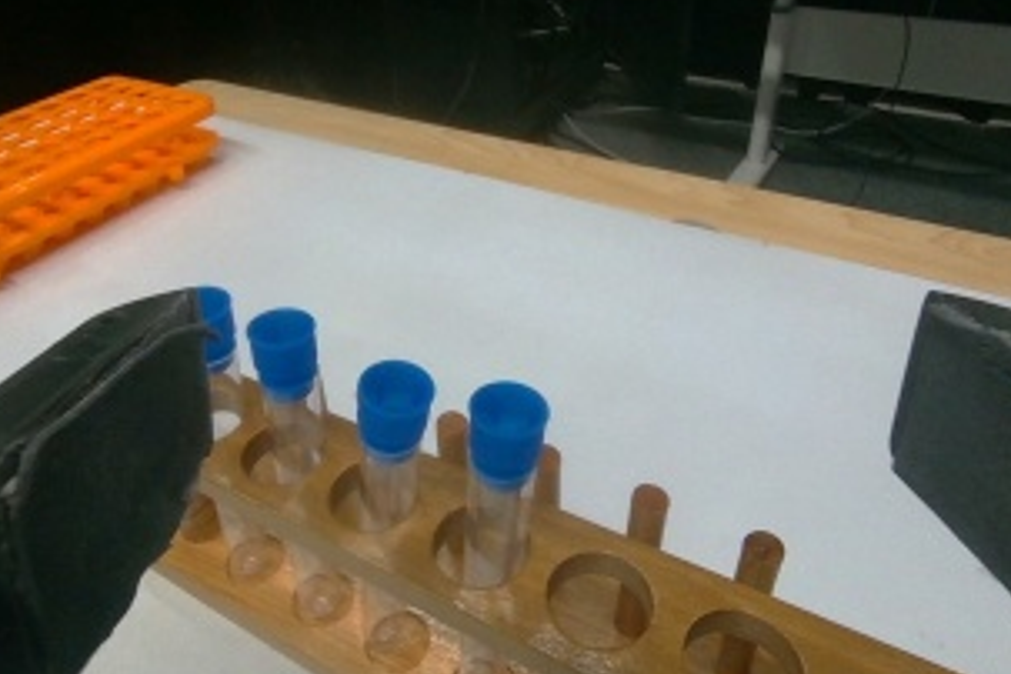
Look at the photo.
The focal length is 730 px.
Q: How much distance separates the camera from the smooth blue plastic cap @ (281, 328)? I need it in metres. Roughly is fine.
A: I'd estimate 0.18 m.
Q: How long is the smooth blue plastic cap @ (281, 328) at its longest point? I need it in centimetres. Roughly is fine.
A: 2 cm end to end.
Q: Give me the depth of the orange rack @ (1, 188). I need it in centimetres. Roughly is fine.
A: 43 cm, roughly.
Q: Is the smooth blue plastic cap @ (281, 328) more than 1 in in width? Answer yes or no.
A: no
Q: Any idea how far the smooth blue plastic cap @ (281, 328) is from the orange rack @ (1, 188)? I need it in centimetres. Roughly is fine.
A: My estimate is 35 cm.
